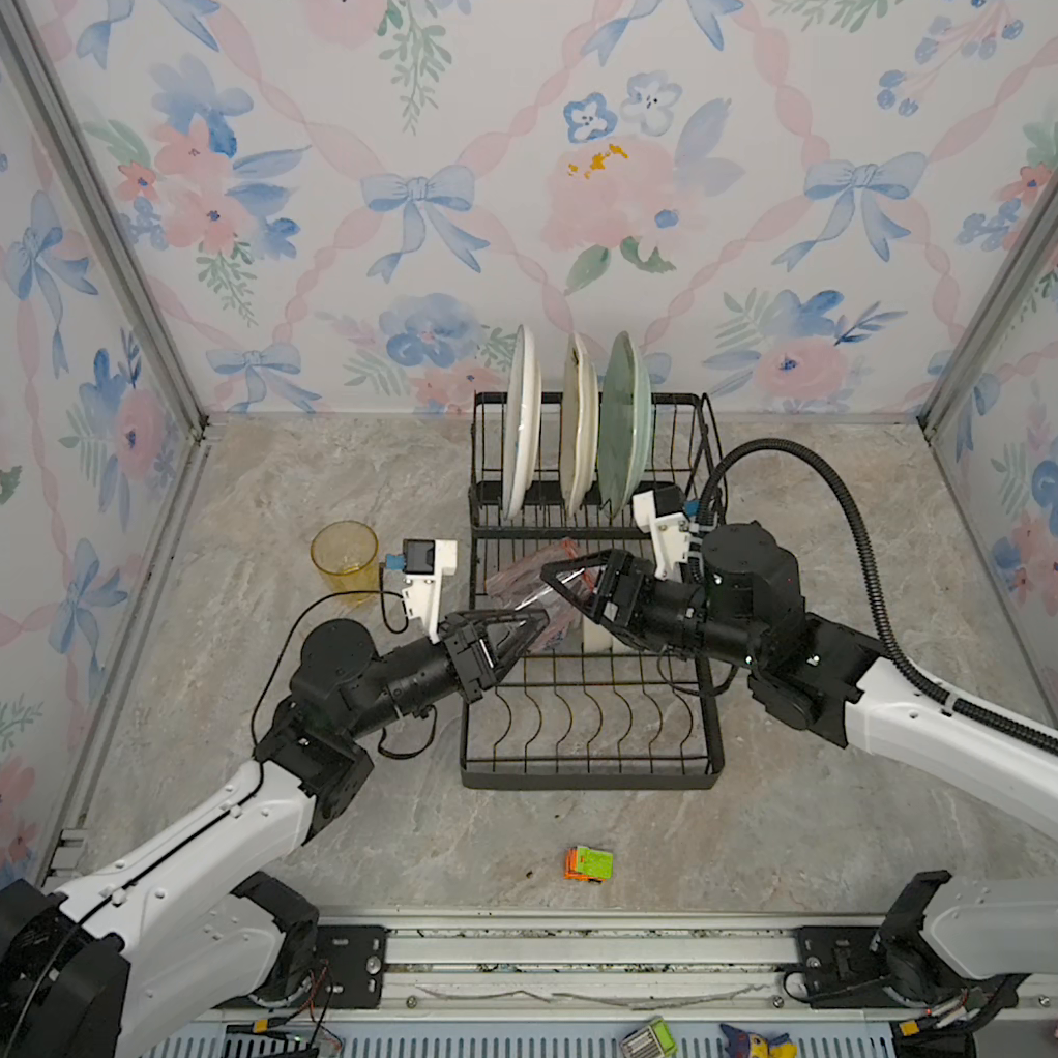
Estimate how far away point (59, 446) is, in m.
0.913
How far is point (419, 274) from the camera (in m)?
1.066
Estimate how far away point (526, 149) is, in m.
0.941
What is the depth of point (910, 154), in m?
0.942
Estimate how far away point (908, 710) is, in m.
0.529
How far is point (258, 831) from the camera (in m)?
0.540
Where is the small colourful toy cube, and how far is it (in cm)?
(581, 862), 79.3 cm
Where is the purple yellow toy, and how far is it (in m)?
(780, 1051), 0.692 m
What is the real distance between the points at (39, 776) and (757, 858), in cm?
79.7
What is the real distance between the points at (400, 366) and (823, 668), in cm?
80.7
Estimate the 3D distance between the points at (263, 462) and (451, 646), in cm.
65.1
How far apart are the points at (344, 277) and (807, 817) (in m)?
0.890
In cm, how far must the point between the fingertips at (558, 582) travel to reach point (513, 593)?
4.4
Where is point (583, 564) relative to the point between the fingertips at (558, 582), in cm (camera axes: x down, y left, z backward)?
-2.2, -1.9, 5.7
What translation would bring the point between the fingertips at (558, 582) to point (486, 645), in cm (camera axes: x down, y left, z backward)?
5.0, 6.7, 6.1
